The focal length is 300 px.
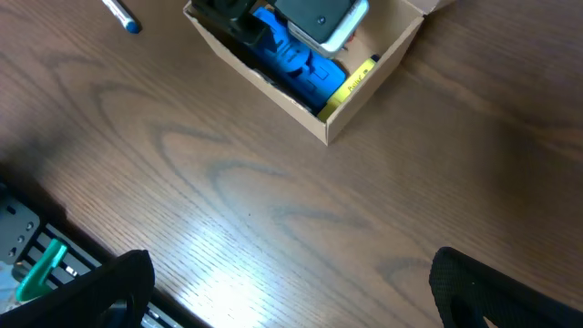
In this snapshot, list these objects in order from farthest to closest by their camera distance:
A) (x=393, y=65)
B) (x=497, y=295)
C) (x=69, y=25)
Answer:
(x=69, y=25) > (x=393, y=65) > (x=497, y=295)

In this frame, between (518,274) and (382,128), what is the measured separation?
0.21 m

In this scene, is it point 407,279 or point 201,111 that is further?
point 201,111

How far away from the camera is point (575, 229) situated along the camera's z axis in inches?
12.35

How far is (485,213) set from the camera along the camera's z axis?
32.7cm

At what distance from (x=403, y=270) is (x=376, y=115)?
0.594ft

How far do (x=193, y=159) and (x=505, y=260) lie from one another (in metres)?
0.38

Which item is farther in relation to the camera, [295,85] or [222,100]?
[222,100]

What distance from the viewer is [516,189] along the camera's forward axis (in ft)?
1.07

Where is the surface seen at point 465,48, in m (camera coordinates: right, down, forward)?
(0.213, -0.138, 0.354)

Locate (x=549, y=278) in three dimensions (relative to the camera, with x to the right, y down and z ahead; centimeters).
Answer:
(27.7, 12.3, 31.1)

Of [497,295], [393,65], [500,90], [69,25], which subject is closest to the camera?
[497,295]

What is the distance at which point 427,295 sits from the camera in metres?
0.32

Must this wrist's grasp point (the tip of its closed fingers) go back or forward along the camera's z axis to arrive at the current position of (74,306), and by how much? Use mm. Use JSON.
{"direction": "back", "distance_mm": 31}

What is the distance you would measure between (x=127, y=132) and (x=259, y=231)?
0.22 m

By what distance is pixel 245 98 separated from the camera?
380 mm

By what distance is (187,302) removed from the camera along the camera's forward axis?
13.96 inches

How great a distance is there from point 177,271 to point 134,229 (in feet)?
0.26

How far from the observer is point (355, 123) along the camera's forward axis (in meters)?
0.36

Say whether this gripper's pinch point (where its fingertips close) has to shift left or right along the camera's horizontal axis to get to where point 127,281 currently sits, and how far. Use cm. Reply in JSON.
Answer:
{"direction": "left", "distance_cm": 4.5}

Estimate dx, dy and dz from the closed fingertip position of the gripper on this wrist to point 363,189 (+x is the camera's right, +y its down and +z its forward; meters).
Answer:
(0.087, -0.003, 0.252)

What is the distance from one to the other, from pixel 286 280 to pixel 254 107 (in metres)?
0.21

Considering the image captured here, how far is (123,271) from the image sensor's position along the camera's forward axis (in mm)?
81

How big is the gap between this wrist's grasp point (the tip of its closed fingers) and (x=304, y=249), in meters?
0.26

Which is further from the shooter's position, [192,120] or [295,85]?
[192,120]

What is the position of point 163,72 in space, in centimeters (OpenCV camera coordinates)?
(-17.0, -12.3, 40.0)

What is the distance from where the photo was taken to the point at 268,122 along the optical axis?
37.2 cm
